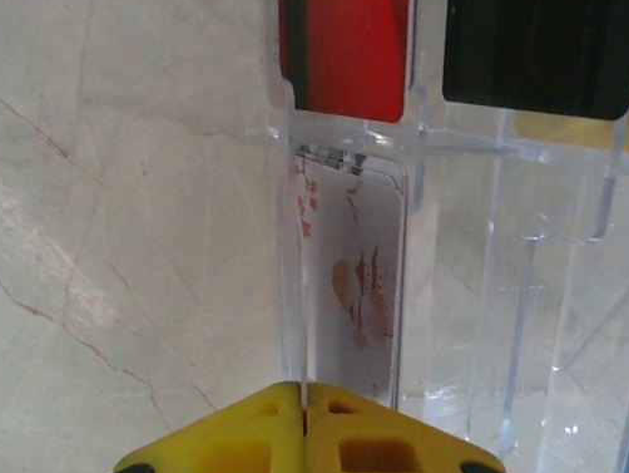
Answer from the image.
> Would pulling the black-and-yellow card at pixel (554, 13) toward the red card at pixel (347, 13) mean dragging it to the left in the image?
yes
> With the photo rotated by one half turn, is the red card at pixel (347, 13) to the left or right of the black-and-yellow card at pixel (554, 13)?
right
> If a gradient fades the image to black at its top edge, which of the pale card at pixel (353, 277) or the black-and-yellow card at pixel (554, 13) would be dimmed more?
the black-and-yellow card
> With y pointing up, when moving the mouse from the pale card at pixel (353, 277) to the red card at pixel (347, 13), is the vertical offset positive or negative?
positive
